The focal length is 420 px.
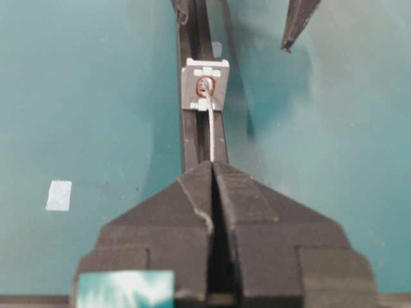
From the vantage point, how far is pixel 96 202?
207mm

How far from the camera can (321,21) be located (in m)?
0.344

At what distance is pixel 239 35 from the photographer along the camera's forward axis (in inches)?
12.47

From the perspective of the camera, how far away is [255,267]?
2.94 inches

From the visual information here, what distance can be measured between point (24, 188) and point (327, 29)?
0.852ft

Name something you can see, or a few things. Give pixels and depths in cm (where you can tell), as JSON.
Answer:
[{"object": "wire", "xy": [211, 132]}, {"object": "block", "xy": [205, 87], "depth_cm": 19.3}]

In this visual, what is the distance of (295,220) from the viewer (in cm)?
8.7

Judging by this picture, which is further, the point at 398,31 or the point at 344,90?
the point at 398,31

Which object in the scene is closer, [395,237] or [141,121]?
[395,237]

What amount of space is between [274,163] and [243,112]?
0.043 metres

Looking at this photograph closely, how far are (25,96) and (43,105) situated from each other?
13 millimetres

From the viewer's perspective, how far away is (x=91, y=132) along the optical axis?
236 mm

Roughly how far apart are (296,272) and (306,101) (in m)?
0.218

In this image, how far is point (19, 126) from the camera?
233 mm

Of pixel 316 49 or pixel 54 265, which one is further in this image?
pixel 316 49

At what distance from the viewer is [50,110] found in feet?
0.797

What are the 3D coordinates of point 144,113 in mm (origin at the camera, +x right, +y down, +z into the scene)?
(-35, -28, 250)

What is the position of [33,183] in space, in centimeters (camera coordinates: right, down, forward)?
(-8.5, 1.2, 21.0)
